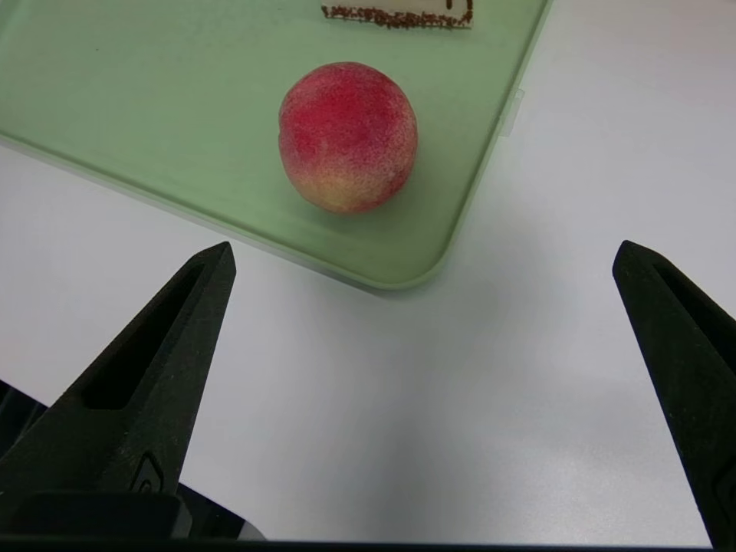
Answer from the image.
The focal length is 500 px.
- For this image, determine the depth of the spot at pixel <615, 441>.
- approx. 24.1 cm
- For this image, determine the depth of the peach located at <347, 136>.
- approx. 22.9 cm
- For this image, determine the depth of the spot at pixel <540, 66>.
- approx. 29.0 cm
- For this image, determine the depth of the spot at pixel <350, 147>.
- approx. 23.1 cm
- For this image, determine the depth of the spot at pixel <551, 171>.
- approx. 27.5 cm
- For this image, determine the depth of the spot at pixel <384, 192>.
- approx. 25.5 cm
